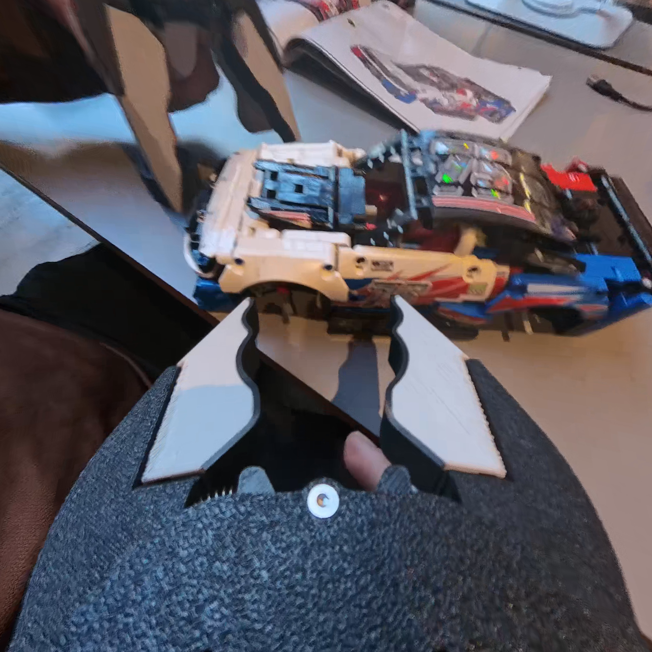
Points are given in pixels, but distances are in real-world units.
* **pixel (501, 153) ↔ pixel (334, 125) distance:** 18.3 centimetres
* **pixel (74, 309) distance from lens:** 28.9 centimetres
* **farther object (pixel (501, 153) | pixel (480, 81)):** Pixel (480, 81)
